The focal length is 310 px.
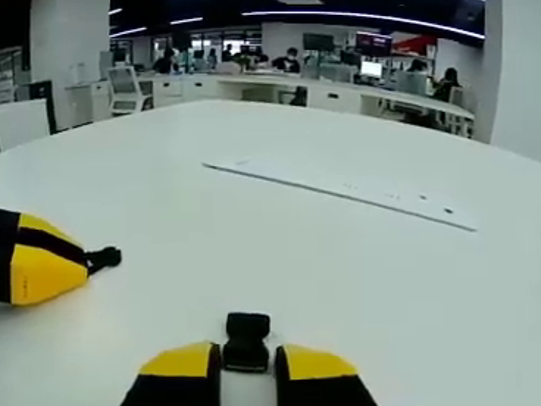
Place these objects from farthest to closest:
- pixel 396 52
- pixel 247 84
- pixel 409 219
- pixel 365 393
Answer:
pixel 396 52 → pixel 247 84 → pixel 409 219 → pixel 365 393

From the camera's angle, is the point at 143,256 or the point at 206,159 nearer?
the point at 143,256

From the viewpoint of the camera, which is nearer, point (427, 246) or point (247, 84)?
point (427, 246)

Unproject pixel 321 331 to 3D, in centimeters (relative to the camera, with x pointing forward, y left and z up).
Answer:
(13.7, -2.4, -6.0)

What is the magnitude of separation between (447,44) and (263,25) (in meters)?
3.231

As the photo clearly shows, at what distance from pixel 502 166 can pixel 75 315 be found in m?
0.641

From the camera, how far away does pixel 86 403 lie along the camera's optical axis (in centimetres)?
8.9

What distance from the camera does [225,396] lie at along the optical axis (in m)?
0.103

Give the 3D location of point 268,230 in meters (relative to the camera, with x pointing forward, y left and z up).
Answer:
(0.220, 0.002, -0.019)

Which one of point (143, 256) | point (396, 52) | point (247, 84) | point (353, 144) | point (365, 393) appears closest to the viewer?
point (365, 393)

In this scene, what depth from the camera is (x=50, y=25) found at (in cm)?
305.4

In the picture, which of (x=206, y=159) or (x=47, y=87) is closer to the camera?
(x=206, y=159)

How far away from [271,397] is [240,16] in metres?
5.805

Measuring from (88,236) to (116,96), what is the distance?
325.5 centimetres

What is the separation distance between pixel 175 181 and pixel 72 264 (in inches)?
6.38

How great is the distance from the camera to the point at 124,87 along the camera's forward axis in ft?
9.127

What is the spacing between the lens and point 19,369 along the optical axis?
0.303 feet

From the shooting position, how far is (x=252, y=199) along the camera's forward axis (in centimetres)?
26.5

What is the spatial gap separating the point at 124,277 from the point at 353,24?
5.687m

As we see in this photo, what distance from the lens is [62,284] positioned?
137 millimetres

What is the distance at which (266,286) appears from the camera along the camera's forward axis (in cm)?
16.5

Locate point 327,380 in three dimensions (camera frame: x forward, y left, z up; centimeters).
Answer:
(8.6, -1.9, -5.5)

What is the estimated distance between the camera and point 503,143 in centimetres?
212.1
